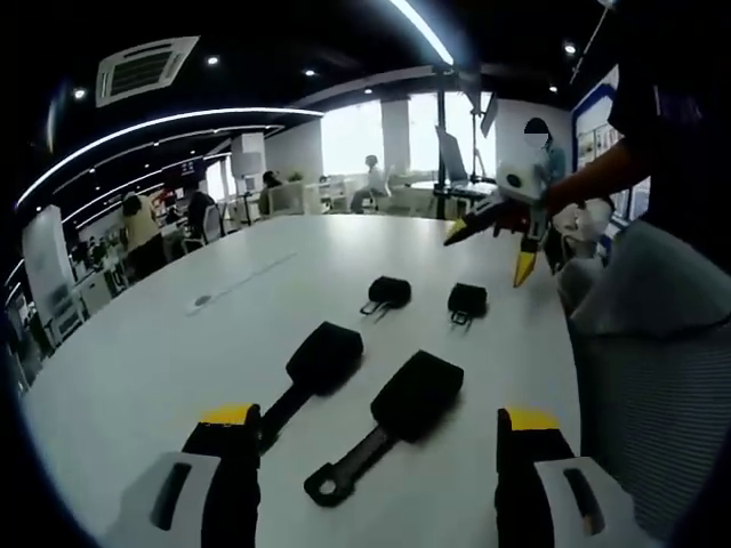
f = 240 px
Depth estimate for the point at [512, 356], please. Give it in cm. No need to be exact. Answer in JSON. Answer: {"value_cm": 23}
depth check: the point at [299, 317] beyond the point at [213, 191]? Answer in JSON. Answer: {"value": false}
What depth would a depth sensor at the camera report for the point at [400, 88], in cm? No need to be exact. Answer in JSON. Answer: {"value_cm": 324}
